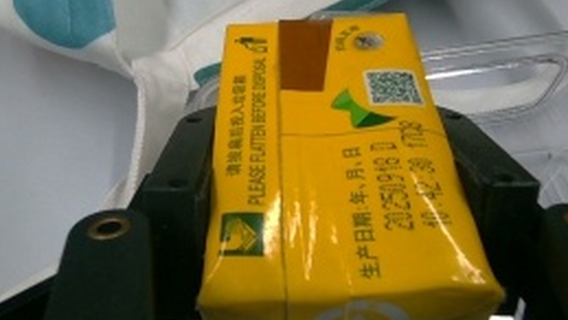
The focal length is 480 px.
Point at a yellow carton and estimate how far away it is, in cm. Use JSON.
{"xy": [349, 286], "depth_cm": 6.4}
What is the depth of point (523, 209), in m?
0.069
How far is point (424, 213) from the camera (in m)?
0.070
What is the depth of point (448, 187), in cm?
7.3
